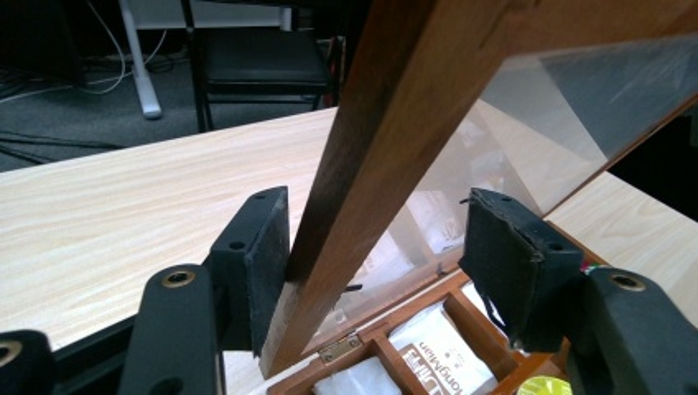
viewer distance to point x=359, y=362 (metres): 0.20
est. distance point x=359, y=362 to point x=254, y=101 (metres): 1.36
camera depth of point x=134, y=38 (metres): 1.52
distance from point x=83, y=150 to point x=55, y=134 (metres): 0.16
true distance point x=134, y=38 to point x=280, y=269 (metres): 1.83
